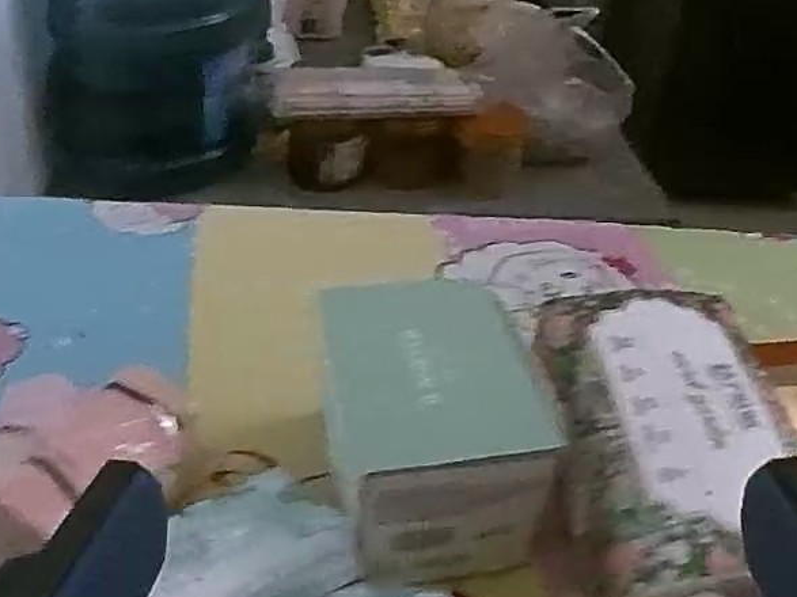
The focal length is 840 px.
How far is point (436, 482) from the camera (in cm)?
24.3
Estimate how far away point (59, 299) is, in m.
0.368
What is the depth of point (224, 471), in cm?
30.3
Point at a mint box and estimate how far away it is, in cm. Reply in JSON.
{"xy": [439, 417], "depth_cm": 25.4}
